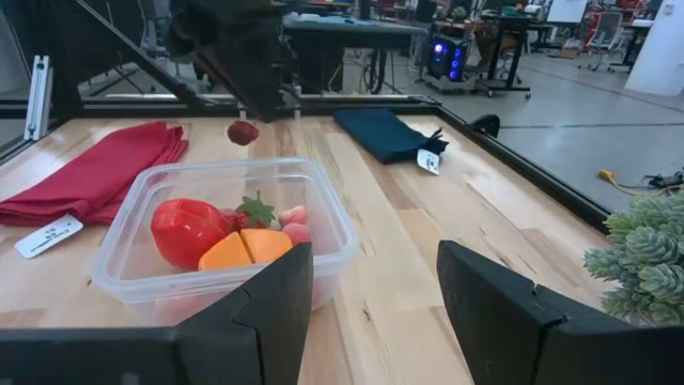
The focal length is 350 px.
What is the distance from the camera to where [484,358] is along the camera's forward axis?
3.08 inches

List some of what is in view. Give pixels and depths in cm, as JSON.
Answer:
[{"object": "small dark-red fruit", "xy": [243, 132], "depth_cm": 27.8}, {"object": "red tomato", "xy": [189, 229], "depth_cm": 28.4}]

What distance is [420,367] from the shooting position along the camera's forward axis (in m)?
0.239

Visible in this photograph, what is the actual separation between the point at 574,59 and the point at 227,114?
5.739 metres

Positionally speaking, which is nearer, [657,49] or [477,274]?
[477,274]

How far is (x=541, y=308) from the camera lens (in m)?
0.063

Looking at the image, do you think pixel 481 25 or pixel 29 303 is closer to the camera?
pixel 29 303

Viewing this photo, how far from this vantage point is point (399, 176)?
1.623ft

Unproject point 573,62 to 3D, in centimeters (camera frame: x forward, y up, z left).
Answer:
(504.1, 193.2, -337.8)

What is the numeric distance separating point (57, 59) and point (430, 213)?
0.657 metres

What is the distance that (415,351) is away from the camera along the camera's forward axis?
0.251m

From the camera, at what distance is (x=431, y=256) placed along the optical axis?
345 millimetres

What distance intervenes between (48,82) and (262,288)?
715 millimetres

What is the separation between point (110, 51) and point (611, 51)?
6.036 m

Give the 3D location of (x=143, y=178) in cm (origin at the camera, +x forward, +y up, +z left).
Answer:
(30.4, 1.4, 17.6)

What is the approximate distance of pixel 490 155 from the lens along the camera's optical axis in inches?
23.02

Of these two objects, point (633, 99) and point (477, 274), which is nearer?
point (477, 274)

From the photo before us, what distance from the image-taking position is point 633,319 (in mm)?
224
